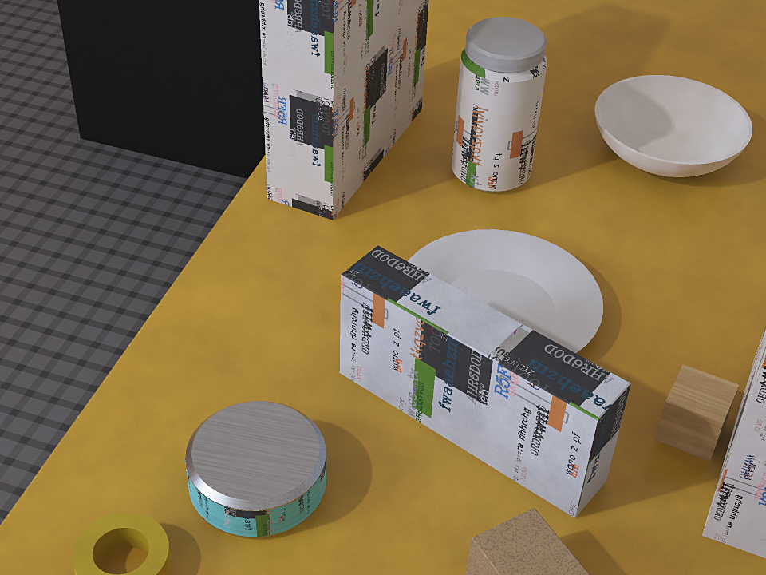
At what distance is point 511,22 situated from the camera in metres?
0.919

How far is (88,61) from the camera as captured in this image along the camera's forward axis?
2192mm

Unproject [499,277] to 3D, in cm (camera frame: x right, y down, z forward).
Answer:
(8.7, -0.7, 88.9)

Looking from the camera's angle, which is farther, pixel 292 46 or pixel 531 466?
pixel 292 46

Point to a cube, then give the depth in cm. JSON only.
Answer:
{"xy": [696, 412], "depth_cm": 75.1}

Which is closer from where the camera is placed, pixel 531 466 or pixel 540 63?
pixel 531 466

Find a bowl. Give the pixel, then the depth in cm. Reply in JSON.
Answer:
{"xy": [672, 124], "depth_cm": 104.2}

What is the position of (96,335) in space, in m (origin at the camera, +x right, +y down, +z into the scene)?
(-0.465, 0.077, 1.935)

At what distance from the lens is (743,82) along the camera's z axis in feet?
3.629

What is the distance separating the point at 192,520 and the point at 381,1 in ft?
1.334

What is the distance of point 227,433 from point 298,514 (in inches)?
2.62

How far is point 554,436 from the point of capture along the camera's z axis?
2.307ft

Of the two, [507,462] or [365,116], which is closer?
[507,462]

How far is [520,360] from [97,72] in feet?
5.493

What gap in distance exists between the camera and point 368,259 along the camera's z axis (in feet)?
2.512

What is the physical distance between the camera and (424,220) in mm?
943

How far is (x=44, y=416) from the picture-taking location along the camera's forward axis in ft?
5.920

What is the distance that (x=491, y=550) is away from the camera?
2.191 ft

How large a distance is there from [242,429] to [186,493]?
0.177 feet
